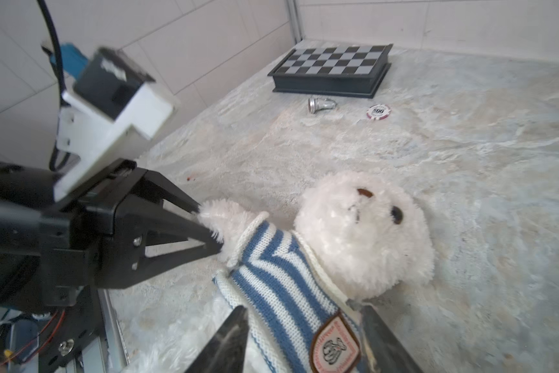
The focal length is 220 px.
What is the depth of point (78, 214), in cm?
12.9
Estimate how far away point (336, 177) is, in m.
0.208
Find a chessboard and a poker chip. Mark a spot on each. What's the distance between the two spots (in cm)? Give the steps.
Chessboard: pixel (346, 71), depth ~ 43.0 cm
Poker chip: pixel (378, 111), depth ~ 38.8 cm
Difference in the image plane ~ 10.2 cm
Depth difference = 43.0 - 38.8 = 4.2 cm
Straight-line distance = sqrt(difference in the image plane**2 + depth difference**2) = sqrt(10.2**2 + 4.2**2) = 11.0 cm
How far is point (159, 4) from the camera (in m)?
0.486
